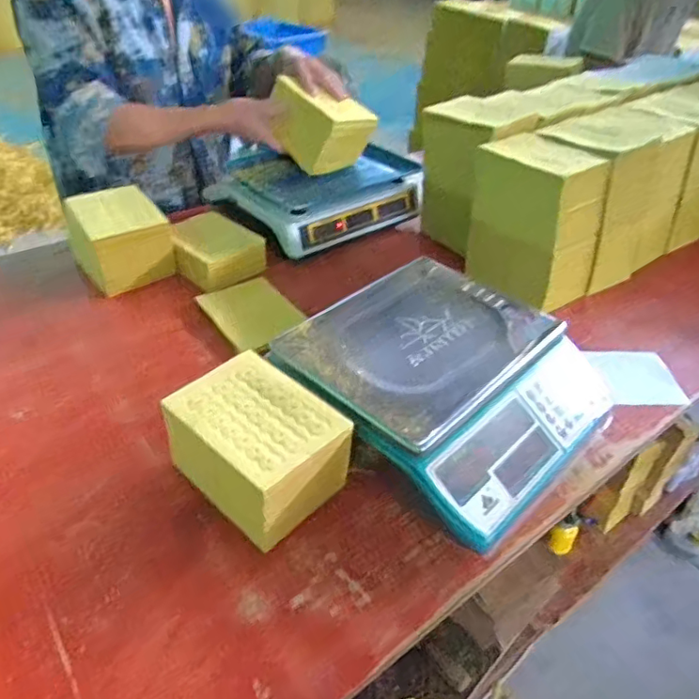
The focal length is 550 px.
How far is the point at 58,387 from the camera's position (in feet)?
2.359

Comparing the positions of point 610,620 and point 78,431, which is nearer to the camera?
point 78,431

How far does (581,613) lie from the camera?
132.9 centimetres

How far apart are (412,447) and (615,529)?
0.912 metres

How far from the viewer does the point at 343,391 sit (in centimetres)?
58.1

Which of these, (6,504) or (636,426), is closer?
(6,504)

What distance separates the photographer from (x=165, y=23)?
3.375 feet

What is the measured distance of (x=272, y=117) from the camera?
3.238ft

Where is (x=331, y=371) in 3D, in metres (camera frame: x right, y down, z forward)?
(-0.020, 0.024, 0.601)

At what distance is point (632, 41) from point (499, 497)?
149.4 cm

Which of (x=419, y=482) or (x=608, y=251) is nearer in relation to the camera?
(x=419, y=482)

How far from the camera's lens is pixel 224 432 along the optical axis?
53.1cm

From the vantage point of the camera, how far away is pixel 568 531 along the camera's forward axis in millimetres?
1110

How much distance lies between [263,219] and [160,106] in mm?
321

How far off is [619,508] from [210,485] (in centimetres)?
95.0

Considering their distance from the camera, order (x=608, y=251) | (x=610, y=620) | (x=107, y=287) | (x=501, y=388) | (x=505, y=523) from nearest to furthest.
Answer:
(x=505, y=523)
(x=501, y=388)
(x=107, y=287)
(x=608, y=251)
(x=610, y=620)

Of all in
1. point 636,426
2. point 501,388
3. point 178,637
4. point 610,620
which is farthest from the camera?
point 610,620

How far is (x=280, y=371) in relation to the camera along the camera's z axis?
59.5 centimetres

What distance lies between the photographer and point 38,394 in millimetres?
708

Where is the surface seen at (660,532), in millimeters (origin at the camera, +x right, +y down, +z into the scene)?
(882, 519, 1575)

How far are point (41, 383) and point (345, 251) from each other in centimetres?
53.1

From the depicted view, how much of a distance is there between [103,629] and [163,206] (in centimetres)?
86.4

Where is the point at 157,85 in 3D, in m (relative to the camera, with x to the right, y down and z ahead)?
(-0.358, -0.493, 1.034)
